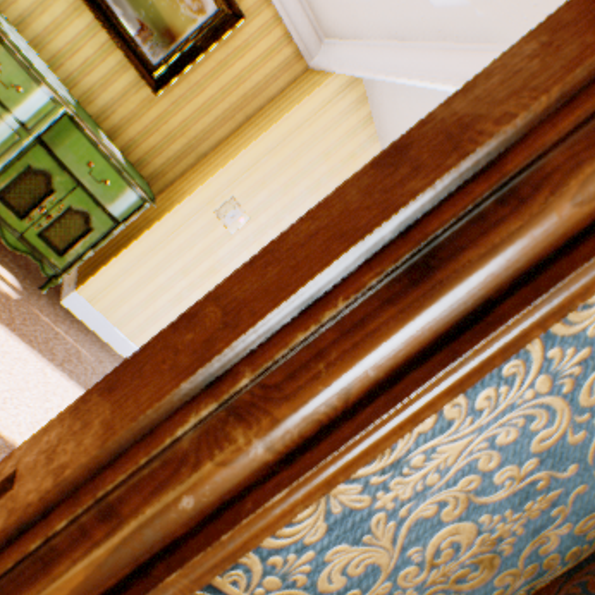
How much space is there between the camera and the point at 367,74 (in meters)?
4.21

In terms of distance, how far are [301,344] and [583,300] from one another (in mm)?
358

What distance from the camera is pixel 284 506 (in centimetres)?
69

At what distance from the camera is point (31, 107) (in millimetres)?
4079

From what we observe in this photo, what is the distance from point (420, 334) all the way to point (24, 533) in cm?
59

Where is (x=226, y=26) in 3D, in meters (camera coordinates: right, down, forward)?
(-0.59, -2.20, 5.06)

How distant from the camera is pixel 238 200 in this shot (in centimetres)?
497

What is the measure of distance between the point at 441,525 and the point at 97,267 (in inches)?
180

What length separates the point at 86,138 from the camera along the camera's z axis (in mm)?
4306

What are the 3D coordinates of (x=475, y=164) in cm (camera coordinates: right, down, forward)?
(22, -16, 71)

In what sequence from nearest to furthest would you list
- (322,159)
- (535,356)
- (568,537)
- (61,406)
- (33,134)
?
1. (535,356)
2. (568,537)
3. (61,406)
4. (33,134)
5. (322,159)

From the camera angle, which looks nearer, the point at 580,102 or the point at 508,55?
the point at 580,102

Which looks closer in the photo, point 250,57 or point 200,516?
point 200,516

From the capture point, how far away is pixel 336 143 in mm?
5049

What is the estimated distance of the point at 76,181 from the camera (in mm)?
4397

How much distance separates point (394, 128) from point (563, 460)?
162 inches

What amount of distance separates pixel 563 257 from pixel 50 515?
0.75 m

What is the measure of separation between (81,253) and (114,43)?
173 centimetres

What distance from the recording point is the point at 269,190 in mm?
5022

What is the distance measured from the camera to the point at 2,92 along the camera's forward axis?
13.0ft

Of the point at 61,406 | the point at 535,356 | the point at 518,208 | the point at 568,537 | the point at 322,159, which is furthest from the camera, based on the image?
the point at 322,159

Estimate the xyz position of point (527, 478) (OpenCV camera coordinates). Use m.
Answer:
(0.41, 0.32, 0.93)

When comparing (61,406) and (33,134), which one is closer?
(61,406)
